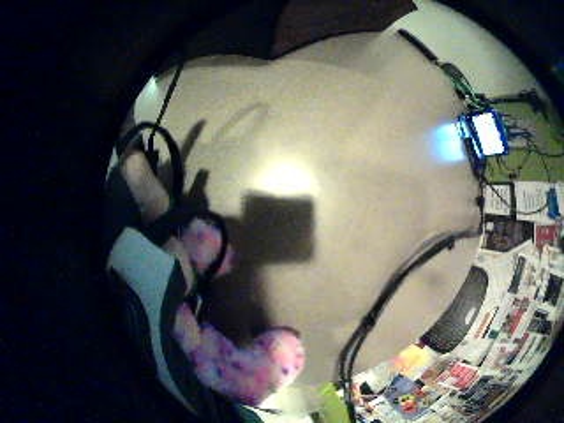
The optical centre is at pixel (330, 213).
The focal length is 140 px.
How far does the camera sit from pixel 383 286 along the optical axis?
0.103 m

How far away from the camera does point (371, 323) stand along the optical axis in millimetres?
100

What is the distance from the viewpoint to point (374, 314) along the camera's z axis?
100 millimetres
